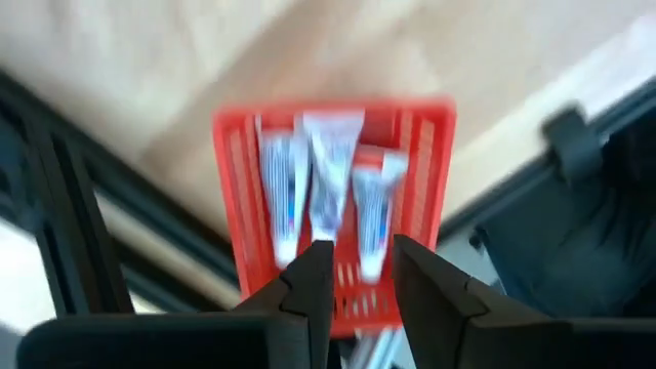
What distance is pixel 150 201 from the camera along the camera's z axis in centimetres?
21.6

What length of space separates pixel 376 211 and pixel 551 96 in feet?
0.487

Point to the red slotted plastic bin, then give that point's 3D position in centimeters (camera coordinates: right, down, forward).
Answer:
(236, 195), at (-5.2, 0.4, 18.3)

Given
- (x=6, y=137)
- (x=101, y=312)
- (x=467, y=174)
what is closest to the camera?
(x=101, y=312)

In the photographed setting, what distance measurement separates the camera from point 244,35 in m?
0.192

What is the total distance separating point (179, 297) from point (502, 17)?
0.303m

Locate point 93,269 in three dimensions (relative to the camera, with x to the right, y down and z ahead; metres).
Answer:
(-0.119, 0.041, 0.165)

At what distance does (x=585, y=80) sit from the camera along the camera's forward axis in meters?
0.225

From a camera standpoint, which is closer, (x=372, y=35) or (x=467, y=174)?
(x=372, y=35)

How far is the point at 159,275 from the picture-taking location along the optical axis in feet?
0.849

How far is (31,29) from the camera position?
18.1 centimetres

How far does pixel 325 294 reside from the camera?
75mm

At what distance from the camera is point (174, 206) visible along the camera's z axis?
23.3 centimetres

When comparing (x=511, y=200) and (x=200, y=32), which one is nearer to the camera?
(x=200, y=32)

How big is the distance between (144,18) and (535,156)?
0.277 metres

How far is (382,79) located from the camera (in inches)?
8.34

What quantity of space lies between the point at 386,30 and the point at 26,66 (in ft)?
0.690

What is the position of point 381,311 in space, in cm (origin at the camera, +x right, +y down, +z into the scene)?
(3.6, 8.7, 23.4)
